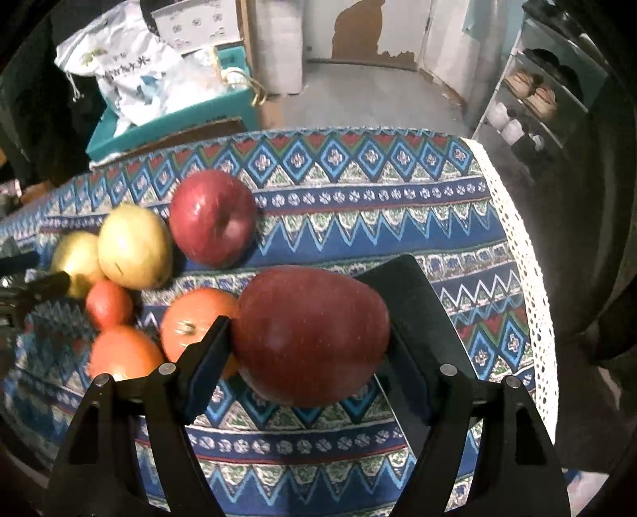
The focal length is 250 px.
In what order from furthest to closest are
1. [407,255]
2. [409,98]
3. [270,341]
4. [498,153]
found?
[409,98]
[498,153]
[407,255]
[270,341]

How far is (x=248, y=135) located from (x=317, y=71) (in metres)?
1.23

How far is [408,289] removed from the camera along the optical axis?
7.05 inches

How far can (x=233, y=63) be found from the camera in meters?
0.45

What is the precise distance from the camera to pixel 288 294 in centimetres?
8.9

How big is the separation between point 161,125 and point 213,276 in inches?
12.96

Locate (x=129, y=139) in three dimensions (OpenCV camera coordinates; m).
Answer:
(-0.323, -0.214, 0.319)

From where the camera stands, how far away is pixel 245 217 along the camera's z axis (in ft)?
0.56

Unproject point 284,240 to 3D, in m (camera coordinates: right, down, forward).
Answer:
(-0.020, -0.015, 0.209)

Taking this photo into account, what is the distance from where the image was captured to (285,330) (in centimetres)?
8.4

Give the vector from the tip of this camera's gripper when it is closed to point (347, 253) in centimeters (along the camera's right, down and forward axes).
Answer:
(3.2, -4.0, 7.4)

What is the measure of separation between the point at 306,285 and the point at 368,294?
0.083ft

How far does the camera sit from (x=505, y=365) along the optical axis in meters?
0.14

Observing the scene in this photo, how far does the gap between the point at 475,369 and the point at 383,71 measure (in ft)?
5.16

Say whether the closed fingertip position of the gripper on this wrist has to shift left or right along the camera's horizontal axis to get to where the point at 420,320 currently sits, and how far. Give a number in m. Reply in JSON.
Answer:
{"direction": "right", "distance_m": 0.084}

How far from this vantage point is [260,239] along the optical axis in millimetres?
209

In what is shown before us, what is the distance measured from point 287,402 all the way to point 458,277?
0.558ft

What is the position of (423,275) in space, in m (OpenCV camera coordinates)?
(0.093, 0.015, 0.183)

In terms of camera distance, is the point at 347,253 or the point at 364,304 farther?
the point at 347,253

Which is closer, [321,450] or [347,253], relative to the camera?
[321,450]

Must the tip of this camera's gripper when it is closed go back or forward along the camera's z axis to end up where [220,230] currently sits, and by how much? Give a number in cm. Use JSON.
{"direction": "forward", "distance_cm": 2.7}

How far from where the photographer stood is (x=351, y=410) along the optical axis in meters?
0.15

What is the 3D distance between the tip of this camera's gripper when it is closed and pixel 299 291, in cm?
4.7

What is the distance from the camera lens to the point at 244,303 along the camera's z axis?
0.322ft

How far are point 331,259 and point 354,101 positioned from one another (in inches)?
39.98

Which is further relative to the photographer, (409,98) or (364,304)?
(409,98)

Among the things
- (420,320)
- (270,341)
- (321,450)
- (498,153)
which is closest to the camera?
(270,341)
